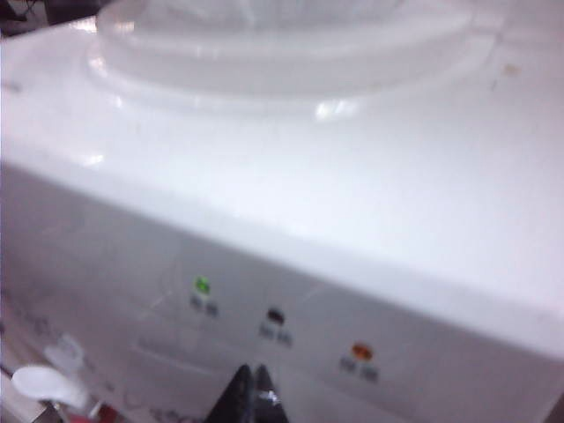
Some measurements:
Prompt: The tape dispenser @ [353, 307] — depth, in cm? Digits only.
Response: Tape dispenser not visible.

